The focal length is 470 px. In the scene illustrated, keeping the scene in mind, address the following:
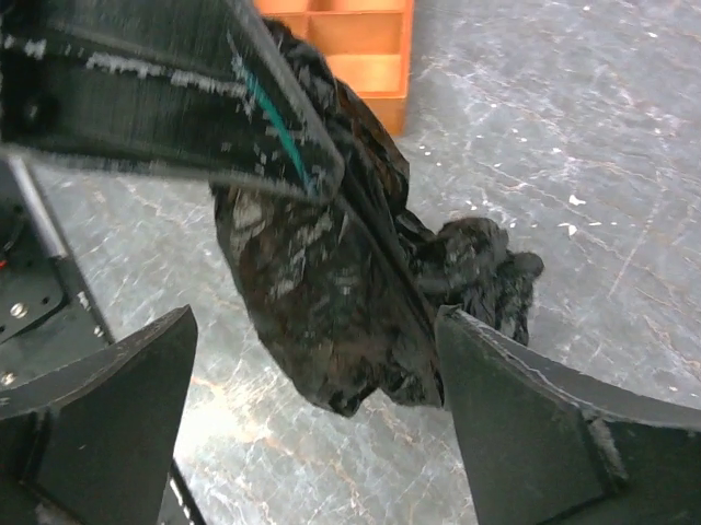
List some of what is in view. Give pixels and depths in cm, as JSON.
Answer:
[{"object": "trash bag", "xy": [329, 284], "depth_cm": 14.7}]

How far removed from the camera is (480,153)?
1.276 feet

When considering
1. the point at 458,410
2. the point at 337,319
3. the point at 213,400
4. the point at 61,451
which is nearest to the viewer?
the point at 61,451

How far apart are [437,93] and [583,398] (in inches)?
14.81

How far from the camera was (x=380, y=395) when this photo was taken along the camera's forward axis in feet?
1.07

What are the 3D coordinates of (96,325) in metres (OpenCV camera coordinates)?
(-0.200, 0.050, 0.359)

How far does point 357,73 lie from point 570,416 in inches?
15.82

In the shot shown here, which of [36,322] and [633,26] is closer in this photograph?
[36,322]

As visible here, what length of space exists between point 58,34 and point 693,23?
503mm

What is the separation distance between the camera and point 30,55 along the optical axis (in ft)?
0.29

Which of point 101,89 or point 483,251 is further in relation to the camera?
point 483,251

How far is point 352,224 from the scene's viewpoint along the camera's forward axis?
141 mm

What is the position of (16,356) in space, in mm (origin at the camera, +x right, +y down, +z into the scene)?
(-259, 73, 348)

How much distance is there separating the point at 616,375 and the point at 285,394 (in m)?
0.22

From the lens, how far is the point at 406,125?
0.41 metres

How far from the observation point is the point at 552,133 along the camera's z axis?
1.281 feet

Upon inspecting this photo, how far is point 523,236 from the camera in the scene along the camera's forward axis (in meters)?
0.36

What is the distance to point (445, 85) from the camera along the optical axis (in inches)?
16.37
